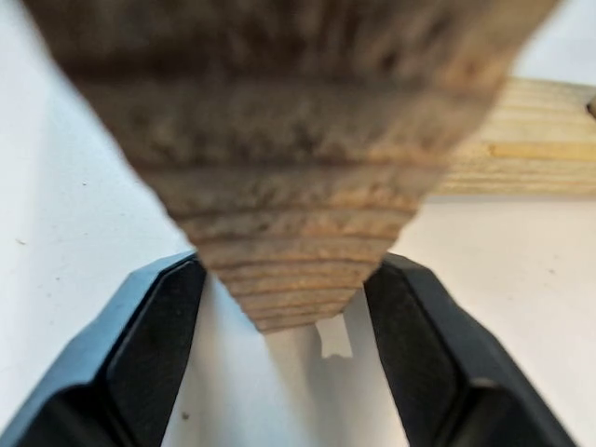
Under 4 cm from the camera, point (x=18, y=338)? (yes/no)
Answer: no
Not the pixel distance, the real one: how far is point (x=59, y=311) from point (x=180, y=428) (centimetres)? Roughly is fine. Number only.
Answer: 5
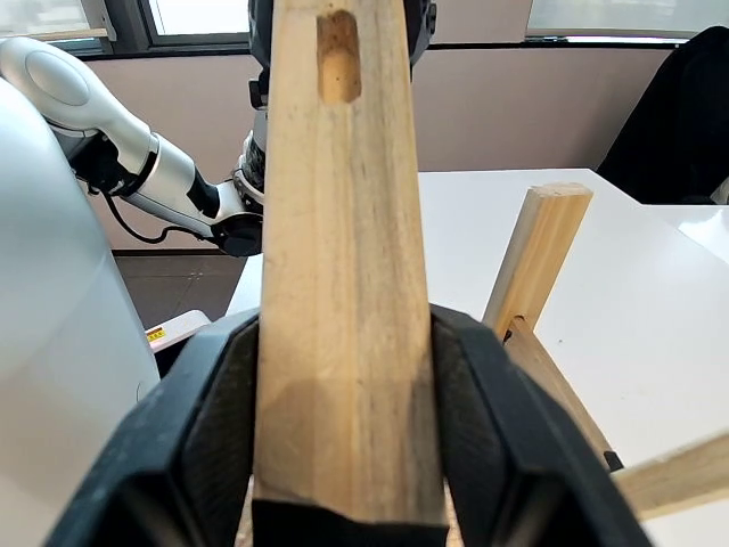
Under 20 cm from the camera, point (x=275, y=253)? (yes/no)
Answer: yes
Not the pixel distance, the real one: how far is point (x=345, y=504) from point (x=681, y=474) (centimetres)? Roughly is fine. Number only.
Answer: 13
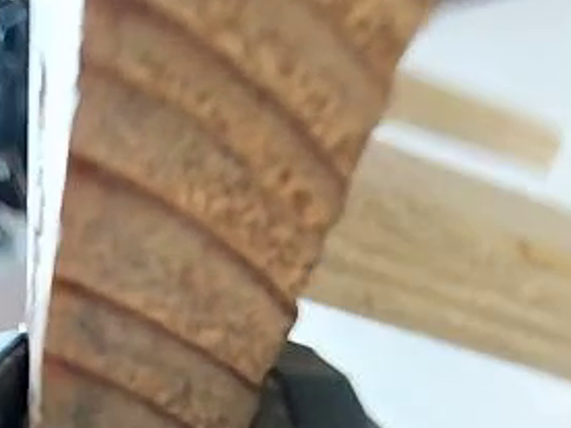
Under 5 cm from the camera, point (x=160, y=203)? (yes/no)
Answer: no
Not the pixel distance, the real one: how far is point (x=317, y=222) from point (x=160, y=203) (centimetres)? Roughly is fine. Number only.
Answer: 2
